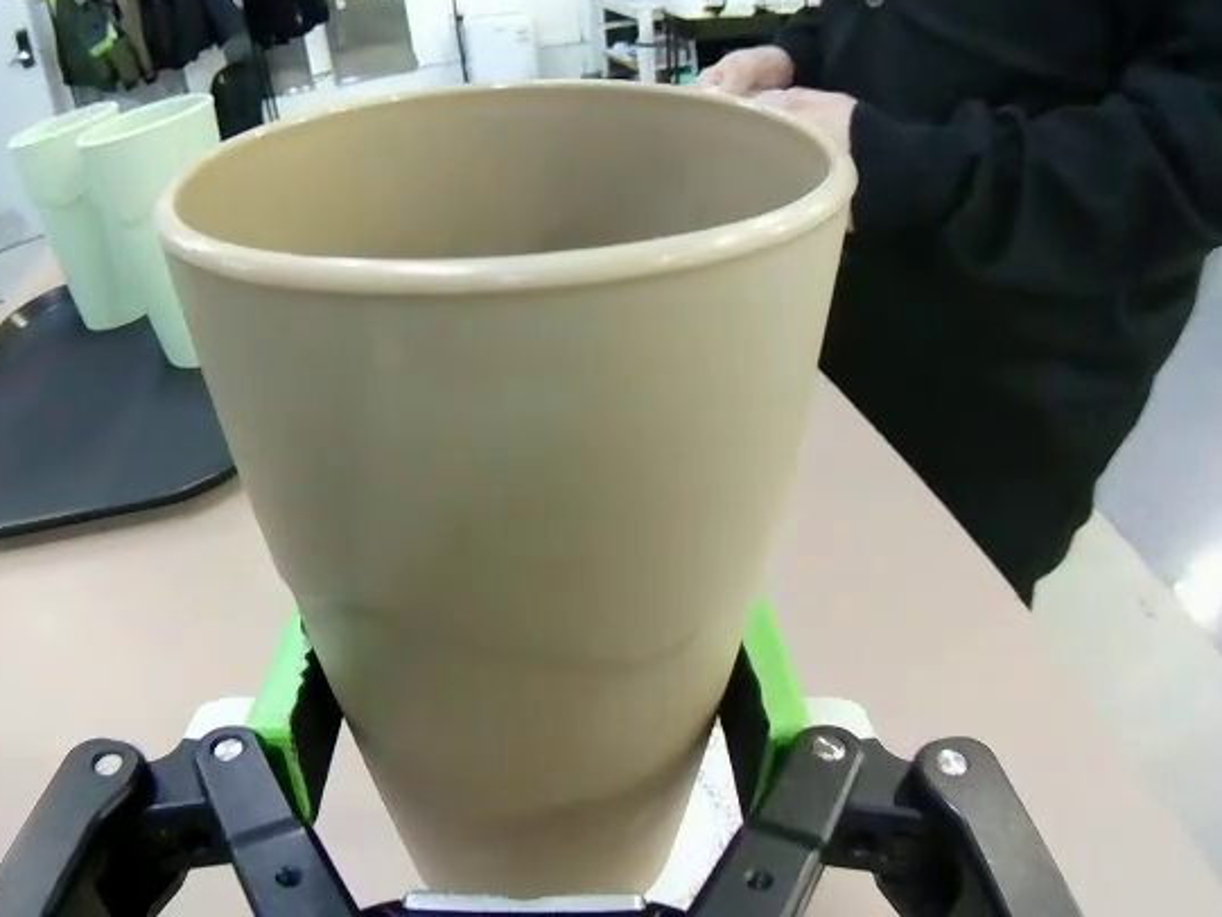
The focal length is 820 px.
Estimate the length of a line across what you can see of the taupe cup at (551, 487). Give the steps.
Actual size ~ 6.2 cm
Edge pixels: (221, 419), (768, 532)
Size in the image = sqrt((768 - 221)**2 + (532 - 419)**2) = 559 px
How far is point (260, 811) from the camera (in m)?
0.086
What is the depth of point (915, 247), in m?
0.463
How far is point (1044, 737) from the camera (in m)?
0.220
